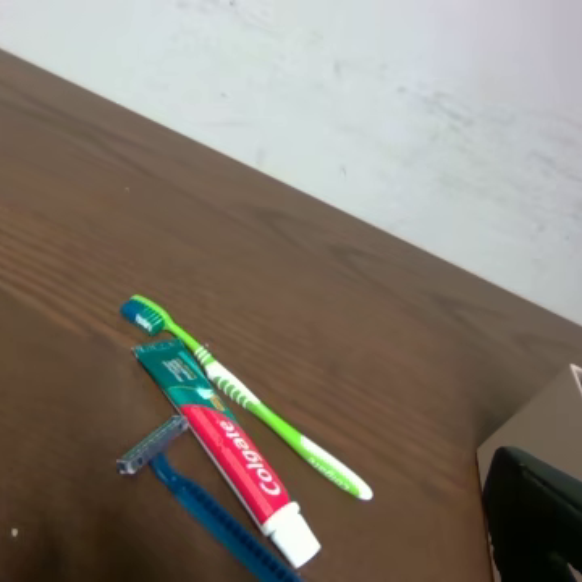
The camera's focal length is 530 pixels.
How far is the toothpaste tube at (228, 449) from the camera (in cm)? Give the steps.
Real span ≈ 2.1 cm
Edge pixels: (214, 460), (246, 436)
Apparent span = √((246 − 214)² + (460 − 436)²) = 40 px
Depth = focal length × real span / apparent span = 530 × 2.1 / 40 = 27.8 cm
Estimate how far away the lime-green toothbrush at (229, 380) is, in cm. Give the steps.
Real span ≈ 18.7 cm
Edge pixels: (129, 301), (373, 495)
Apparent span = √((373 − 129)² + (495 − 301)²) = 312 px
Depth = focal length × real span / apparent span = 530 × 18.7 / 312 = 31.8 cm
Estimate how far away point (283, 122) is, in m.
0.56
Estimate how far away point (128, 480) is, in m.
0.25
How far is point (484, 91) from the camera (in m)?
0.50
